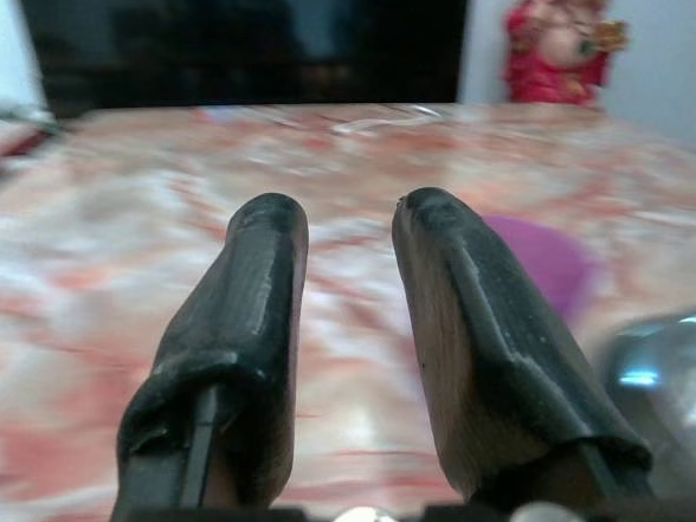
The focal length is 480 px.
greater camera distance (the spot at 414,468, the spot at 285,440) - the spot at 414,468
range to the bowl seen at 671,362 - 21.0 centimetres
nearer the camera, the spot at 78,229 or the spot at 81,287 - the spot at 81,287
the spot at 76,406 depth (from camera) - 23.0 centimetres
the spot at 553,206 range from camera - 47.4 centimetres
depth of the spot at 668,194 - 51.0 centimetres
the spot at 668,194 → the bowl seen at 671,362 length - 37.6 centimetres
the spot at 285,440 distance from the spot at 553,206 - 45.8 centimetres
